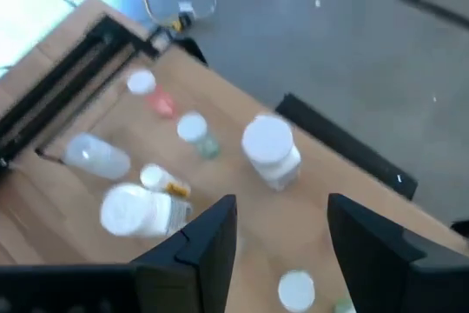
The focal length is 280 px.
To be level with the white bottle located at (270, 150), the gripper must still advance 108 millimetres.
